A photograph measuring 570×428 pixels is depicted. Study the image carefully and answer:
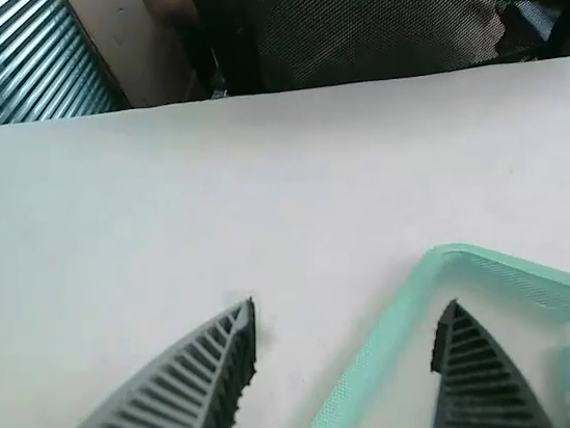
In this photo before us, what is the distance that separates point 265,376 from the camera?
211 mm

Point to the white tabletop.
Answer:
(207,181)

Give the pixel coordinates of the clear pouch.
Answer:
(467,257)

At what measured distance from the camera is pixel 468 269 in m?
0.238

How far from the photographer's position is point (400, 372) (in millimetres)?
212

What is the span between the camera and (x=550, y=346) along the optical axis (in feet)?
0.702

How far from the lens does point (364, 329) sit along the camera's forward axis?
0.732 ft

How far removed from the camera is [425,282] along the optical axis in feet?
0.765

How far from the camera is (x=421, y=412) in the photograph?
0.660 feet

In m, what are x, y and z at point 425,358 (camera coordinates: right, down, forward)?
(0.063, 0.065, 0.215)

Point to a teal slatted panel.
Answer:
(10,45)

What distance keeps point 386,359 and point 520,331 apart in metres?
0.063

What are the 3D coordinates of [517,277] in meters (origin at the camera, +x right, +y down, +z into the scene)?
(0.110, 0.030, 0.229)

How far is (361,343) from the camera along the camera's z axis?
0.720 ft
